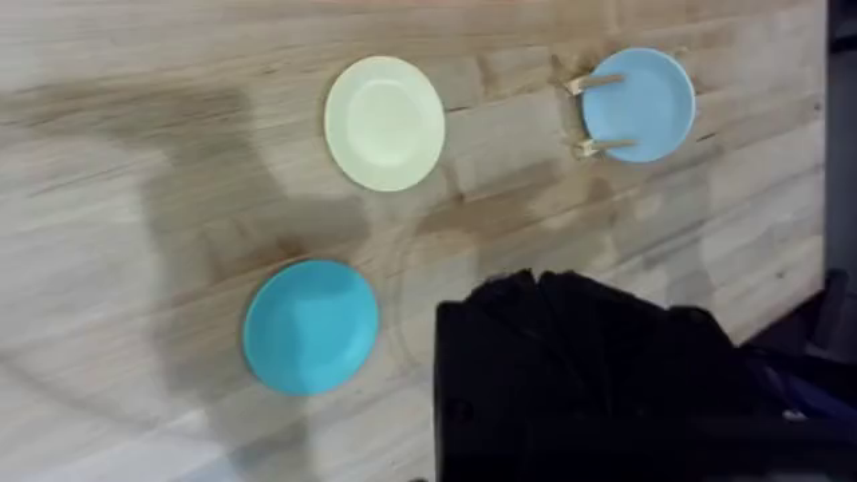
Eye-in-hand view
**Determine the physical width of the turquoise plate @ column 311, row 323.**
11.4 cm

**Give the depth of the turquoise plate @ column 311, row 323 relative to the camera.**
41.3 cm

